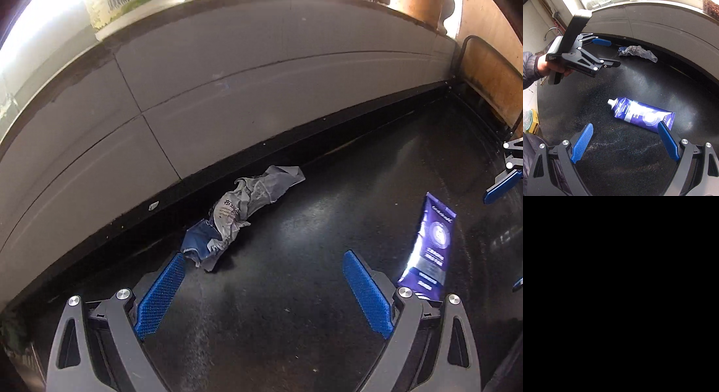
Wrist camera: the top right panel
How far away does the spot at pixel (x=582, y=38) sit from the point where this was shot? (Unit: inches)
7.5 in.

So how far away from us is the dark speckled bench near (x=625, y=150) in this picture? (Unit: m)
0.178 m.

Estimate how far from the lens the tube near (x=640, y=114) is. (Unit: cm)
19.0 cm.

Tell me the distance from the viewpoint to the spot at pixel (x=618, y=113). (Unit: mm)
201 mm.

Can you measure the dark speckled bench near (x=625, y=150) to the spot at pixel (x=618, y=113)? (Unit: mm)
85 mm.

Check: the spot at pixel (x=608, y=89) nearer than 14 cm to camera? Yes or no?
No.

